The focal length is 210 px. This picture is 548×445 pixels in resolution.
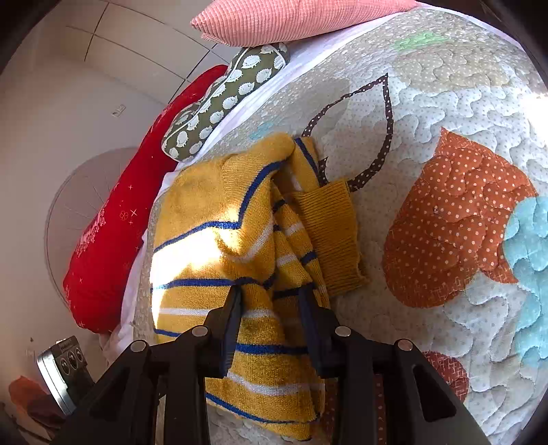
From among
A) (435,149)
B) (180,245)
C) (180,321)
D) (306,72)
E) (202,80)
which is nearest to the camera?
(435,149)

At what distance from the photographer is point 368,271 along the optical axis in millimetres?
117

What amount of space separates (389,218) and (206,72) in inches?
51.12

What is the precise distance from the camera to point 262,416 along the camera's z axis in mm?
82

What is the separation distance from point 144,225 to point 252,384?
0.72 meters

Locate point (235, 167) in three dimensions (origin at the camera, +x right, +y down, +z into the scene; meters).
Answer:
(-0.025, -0.049, 0.144)

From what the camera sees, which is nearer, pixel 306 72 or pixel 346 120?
pixel 346 120

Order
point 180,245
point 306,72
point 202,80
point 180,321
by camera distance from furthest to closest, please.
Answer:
1. point 202,80
2. point 306,72
3. point 180,245
4. point 180,321

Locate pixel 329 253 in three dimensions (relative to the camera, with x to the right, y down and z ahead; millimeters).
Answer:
(37, 11, 128)

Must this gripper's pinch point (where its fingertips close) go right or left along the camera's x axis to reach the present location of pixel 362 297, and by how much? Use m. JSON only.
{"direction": "right", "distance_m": 0.054}

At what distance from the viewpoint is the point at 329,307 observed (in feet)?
0.40

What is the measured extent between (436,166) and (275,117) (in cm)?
23.0

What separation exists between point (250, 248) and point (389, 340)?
0.10 m

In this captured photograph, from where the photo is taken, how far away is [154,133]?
654 millimetres

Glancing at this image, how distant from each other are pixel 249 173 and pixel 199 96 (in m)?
0.89

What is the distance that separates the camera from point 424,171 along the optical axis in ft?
0.34

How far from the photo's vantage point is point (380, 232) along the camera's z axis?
12.0cm

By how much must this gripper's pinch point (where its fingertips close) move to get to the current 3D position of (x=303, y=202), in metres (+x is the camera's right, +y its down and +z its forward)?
(0.022, -0.060, 0.014)

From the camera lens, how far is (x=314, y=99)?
0.670ft

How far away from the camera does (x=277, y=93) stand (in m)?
0.30

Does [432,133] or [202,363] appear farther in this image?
[432,133]

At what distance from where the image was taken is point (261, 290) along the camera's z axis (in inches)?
4.48

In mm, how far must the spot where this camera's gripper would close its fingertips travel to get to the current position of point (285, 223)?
46

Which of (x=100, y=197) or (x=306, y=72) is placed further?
(x=100, y=197)

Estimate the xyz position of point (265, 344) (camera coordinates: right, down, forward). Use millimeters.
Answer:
(-3, 56, 98)

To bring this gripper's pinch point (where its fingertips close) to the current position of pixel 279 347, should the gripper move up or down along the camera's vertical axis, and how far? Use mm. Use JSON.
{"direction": "down", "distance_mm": 21}

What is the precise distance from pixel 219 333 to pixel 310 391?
0.06 m
